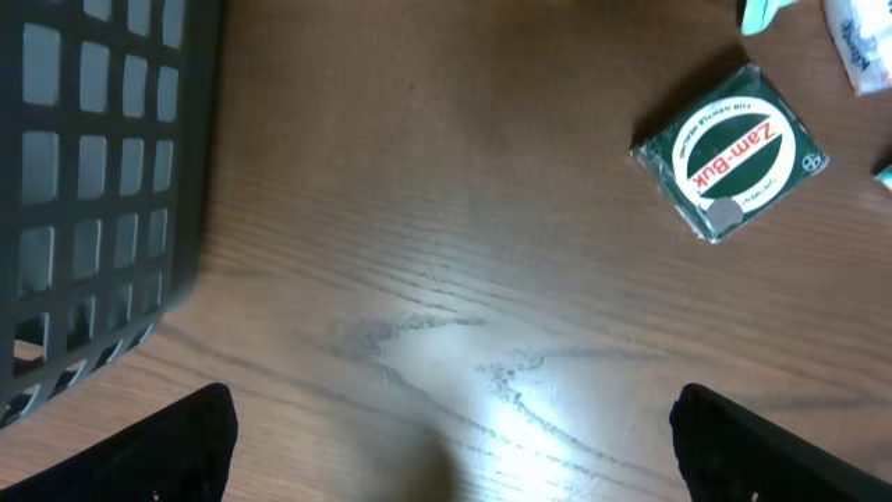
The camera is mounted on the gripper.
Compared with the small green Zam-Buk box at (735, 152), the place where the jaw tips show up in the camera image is lower.
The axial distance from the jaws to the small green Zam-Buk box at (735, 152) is 5.7 in.
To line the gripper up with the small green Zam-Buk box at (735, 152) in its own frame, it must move 0.8 in up.
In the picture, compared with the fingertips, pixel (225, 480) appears lower.
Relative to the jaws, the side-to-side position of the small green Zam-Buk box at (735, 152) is 5.4 in right.
